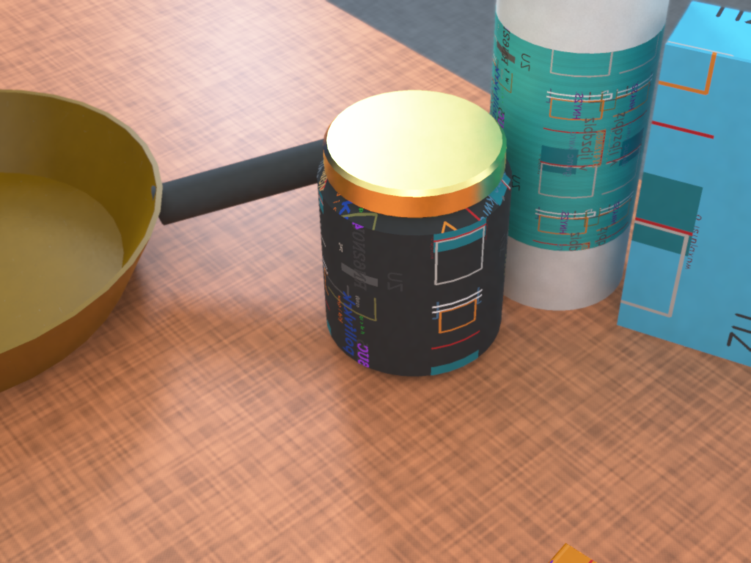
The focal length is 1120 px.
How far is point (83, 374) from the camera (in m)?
0.550
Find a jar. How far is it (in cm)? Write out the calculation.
Pixel: (414, 231)
Edges: (414, 91), (414, 376)
Span in the image = 376 − 91 = 285 px
True span ≈ 13.4 cm
Depth = focal length × true span ÷ span in the image = 1120 × 13.4 ÷ 285 = 52.7 cm
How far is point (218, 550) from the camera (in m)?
0.472
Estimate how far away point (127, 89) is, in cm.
74.6
